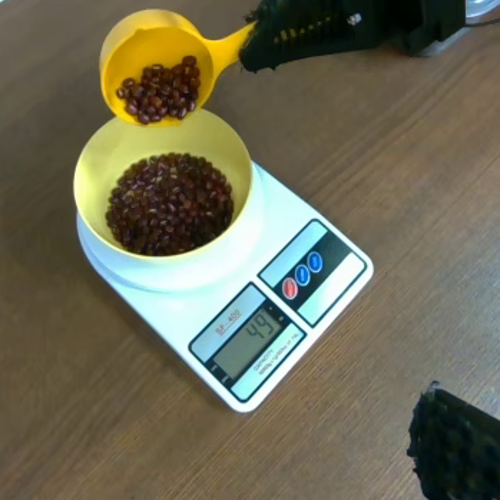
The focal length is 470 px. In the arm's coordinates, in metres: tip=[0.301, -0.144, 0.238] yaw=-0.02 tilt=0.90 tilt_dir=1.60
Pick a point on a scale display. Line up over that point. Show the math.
Scale display: at (245, 338)
Going straight down, the gripper lands at: (222, 449)
Offset right in the image: about 0.018 m
Offset up in the image: about 0.071 m
Image right, in the arm's axes = (cos(yaw), sin(yaw)) = (cos(-0.02), sin(-0.02)) = (1.000, -0.020)
Image up, in the arm's axes = (-sin(yaw), cos(yaw)) = (0.020, 1.000)
Move = offset right * image right + offset up * image up = 0.018 * (1.000, -0.020) + 0.071 * (0.020, 1.000) = (0.019, 0.071) m
Target = tip + move = (0.301, -0.144) + (0.019, 0.071) = (0.320, -0.073) m
Distance to move = sqrt(0.019^2 + 0.071^2) = 0.073 m
Lined up before moving (within 0.02 m)? 0.073 >= 0.02, so no
